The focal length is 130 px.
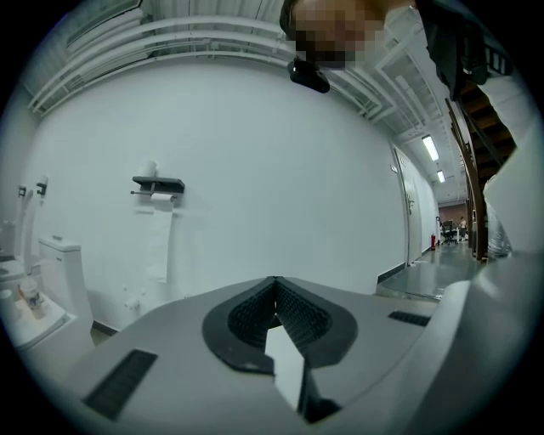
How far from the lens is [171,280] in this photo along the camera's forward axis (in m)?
0.538

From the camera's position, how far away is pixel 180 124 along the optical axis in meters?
0.644

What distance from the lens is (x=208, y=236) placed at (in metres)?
0.633

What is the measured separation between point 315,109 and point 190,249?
5.258 feet

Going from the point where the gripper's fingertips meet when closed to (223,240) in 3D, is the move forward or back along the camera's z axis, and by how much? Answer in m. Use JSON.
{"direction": "forward", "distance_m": 0.543}

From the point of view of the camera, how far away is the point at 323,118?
1060 millimetres

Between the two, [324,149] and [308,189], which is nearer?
[308,189]

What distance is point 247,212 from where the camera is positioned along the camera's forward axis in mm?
713

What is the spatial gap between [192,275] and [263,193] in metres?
0.613

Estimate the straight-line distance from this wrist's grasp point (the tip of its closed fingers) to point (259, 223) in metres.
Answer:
0.622

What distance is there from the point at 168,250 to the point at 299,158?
101.1cm

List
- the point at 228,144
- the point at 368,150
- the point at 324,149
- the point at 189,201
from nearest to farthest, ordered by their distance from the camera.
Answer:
the point at 189,201, the point at 228,144, the point at 324,149, the point at 368,150

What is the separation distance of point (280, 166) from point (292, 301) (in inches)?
32.93

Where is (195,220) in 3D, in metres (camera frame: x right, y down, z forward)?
(-0.408, 0.028, 0.623)

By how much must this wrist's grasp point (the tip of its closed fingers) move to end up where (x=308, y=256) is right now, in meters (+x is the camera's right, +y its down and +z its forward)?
(0.228, 0.214, 0.688)

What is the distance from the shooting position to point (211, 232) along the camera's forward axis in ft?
2.101

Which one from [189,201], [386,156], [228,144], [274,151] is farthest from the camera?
[386,156]

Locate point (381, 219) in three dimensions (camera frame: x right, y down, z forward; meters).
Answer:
(1.154, 0.047, 1.127)

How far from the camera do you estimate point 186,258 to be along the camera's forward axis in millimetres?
583

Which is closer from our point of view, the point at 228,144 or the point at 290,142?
the point at 228,144

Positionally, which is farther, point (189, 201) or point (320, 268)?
point (320, 268)

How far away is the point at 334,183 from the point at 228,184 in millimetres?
796

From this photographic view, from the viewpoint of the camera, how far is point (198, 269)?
59.3cm

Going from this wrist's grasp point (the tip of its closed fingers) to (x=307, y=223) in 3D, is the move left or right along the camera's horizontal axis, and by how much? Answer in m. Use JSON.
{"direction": "right", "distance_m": 0.219}

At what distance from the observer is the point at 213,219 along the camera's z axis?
25.69 inches

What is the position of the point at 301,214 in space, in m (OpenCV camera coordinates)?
(0.186, -0.004, 0.820)

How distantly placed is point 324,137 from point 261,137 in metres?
0.602
